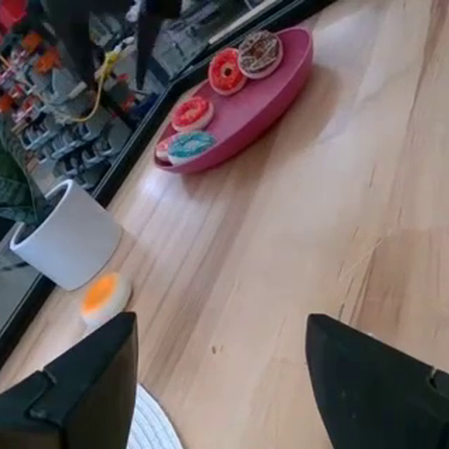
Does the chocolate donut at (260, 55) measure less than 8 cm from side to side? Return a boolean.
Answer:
true
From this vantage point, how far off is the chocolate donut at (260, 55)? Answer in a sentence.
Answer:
The z-distance from the camera to the chocolate donut at (260, 55) is 48.0 cm.
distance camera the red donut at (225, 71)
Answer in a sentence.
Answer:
The red donut at (225, 71) is at a depth of 51.9 cm.
